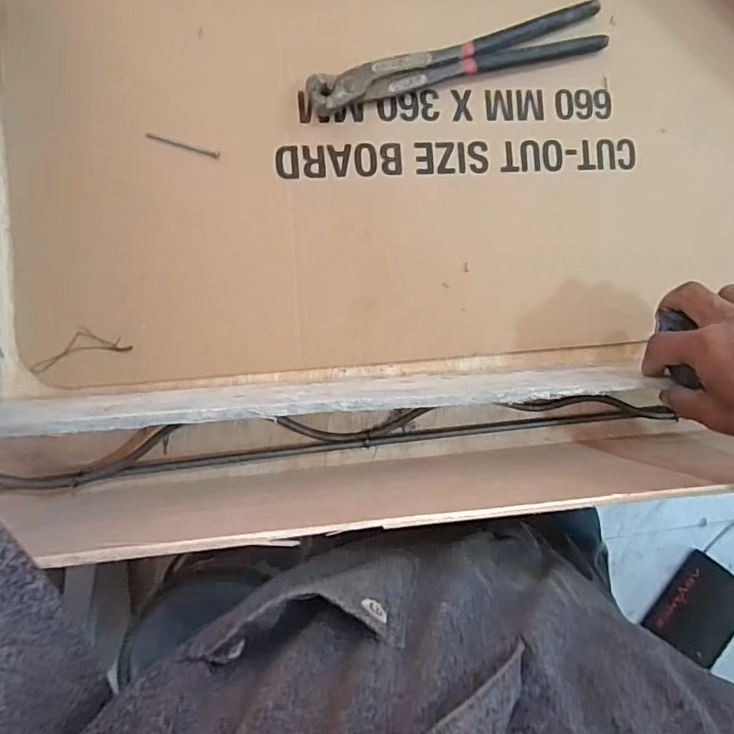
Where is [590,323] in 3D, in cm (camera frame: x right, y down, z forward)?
(19.3, -3.9, 45.4)

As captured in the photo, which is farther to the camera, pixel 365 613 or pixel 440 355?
pixel 440 355

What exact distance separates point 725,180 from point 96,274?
0.516 meters

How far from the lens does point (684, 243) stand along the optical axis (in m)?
0.441

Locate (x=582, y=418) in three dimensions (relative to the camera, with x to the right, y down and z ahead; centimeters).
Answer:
(18.8, 4.2, 46.8)

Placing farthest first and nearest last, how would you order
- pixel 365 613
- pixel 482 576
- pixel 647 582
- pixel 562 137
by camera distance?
pixel 647 582, pixel 562 137, pixel 482 576, pixel 365 613

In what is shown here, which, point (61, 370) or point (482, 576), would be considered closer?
point (482, 576)

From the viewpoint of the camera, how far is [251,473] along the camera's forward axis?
46.1 cm

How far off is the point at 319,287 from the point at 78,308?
169 millimetres

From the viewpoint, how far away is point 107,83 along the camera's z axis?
0.423 meters

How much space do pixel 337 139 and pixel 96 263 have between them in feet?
0.652

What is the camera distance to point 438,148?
1.413 ft

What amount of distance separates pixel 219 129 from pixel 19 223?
152mm

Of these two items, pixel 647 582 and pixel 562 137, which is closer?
pixel 562 137

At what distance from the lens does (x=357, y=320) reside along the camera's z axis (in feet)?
1.463

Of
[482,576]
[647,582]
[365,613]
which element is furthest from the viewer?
[647,582]

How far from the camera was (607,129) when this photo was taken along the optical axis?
16.99 inches

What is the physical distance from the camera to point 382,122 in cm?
42.8

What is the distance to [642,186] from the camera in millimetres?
439

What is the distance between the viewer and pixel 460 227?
44.0 centimetres

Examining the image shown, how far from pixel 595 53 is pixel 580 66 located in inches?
0.66

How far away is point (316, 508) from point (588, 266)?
286 millimetres

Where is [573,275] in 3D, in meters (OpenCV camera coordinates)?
(0.176, -0.079, 0.448)
